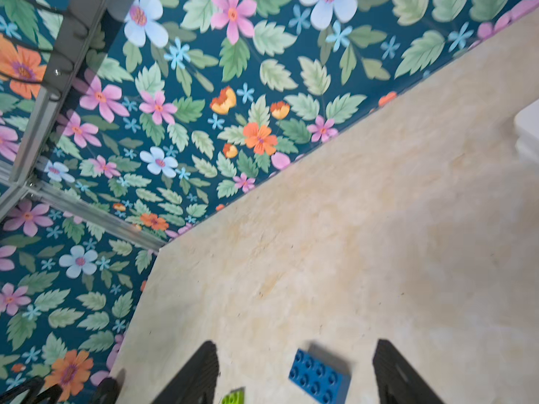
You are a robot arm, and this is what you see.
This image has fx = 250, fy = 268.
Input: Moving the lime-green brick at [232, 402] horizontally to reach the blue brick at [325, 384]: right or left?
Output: right
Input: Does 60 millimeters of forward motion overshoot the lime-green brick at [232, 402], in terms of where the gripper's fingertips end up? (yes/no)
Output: No
